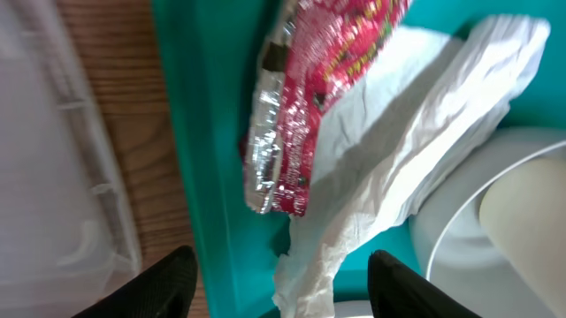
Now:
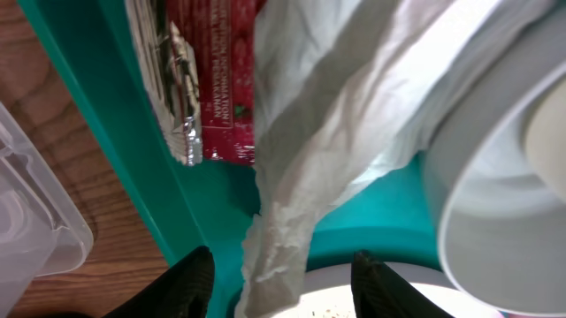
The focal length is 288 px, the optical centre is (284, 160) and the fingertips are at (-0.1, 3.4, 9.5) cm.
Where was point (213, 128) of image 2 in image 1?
[283, 190]
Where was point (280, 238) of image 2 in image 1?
[324, 269]
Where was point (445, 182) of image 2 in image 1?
[430, 236]
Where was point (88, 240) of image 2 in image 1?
[138, 267]
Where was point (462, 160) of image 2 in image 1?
[444, 221]
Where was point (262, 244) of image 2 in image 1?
[307, 273]
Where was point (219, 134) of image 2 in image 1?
[286, 194]
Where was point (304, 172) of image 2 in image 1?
[345, 224]
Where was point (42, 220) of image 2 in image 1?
[107, 246]
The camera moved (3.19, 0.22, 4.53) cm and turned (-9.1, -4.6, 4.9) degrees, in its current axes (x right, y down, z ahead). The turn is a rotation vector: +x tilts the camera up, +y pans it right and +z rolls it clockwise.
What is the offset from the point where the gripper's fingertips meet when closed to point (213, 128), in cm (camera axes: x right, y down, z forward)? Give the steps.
Match in image 1: (283, 190)
Lens distortion: small
With the camera's turn undone = (283, 190) rotated by (9.1, 4.6, -4.9) degrees = (307, 143)
Parallax in x = 307 - 213 = 94 px
Pixels from centre = 307 - 284 = 23 px
Depth = (focal length * move right - pixels from centre * move ahead) / parallax = (288 * 3.19 - 23 * 4.53) / 94 = (918.72 - 104.19) / 94 = 814.53 / 94 = 8.7 cm
Right of the camera = (x - centre x) * depth / focal length = (213 - 284) * 8.7 / 288 = -2.1 cm
Down from the camera = (y - centre y) * depth / focal length = (128 - 160) * 8.7 / 288 = -1.0 cm
Offset = (right, down, depth) - fingertips = (-2.1, -1.0, 8.7) - (-0.1, 3.4, 9.5) = (-2.0, -4.4, -0.8) cm
If I closed now, would that point be between the fingertips? no
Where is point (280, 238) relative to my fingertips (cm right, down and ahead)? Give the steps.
Match in image 1: (324, 269)
Lens distortion: small
With the camera's turn undone = (324, 269) rotated by (9.1, 4.6, -4.9) degrees = (353, 216)
Parallax in x = 353 - 280 = 73 px
Pixels from centre = 353 - 284 = 69 px
Depth = (focal length * move right - pixels from centre * move ahead) / parallax = (288 * 3.19 - 69 * 4.53) / 73 = (918.72 - 312.57) / 73 = 606.15 / 73 = 8.3 cm
Right of the camera = (x - centre x) * depth / focal length = (280 - 284) * 8.3 / 288 = -0.1 cm
Down from the camera = (y - centre y) * depth / focal length = (238 - 160) * 8.3 / 288 = 2.2 cm
Offset = (right, down, depth) - fingertips = (-0.1, 2.2, 8.3) - (-0.1, 3.4, 9.5) = (0.0, -1.2, -1.2) cm
If I closed now, would that point be between the fingertips? maybe
